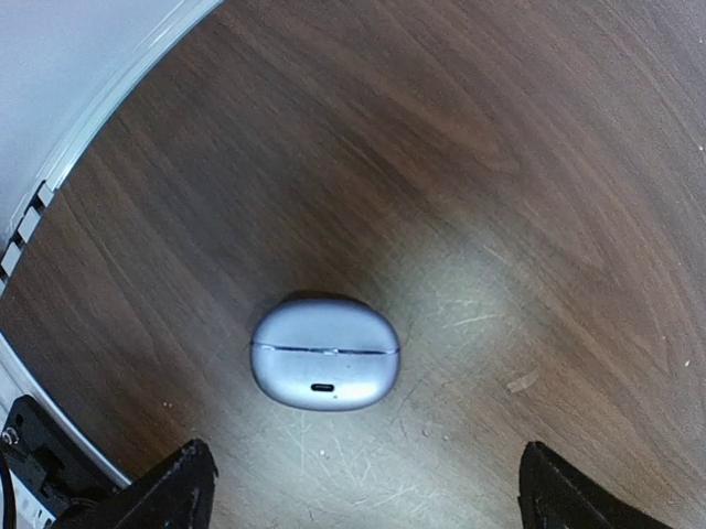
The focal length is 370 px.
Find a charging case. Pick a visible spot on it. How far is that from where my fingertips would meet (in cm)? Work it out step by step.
Where the fingertips would meet: at (366, 468), depth ≈ 9.3 cm
Charging case: at (324, 355), depth ≈ 14.4 cm
Ahead = object depth - fingertip depth = 14.4 - 9.3 = 5.1 cm
Right of the fingertips ≈ -1.6 cm
Down from the fingertips ≈ -2.2 cm
Straight-line distance = √(ahead² + right² + down²) = √(5.1² + (-1.6)² + (-2.2)²) = 5.8 cm
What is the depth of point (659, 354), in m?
0.183
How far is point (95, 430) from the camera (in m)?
0.166
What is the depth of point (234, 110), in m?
0.162
